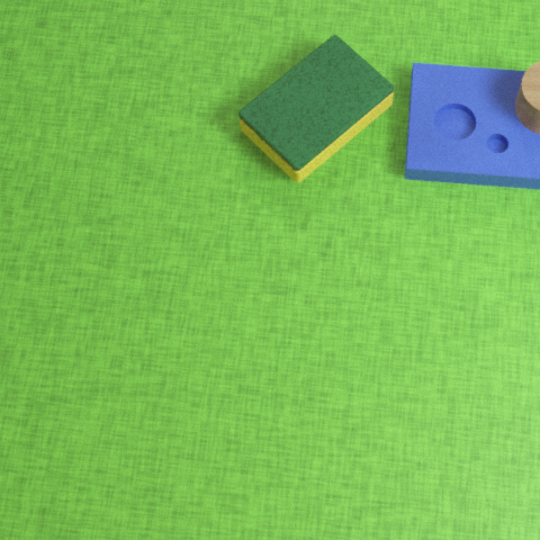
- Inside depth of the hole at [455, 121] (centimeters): 0.7
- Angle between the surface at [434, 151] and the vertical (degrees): 90
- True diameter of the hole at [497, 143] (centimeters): 1.5
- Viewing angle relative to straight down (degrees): 23
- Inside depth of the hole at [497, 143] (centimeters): 0.8
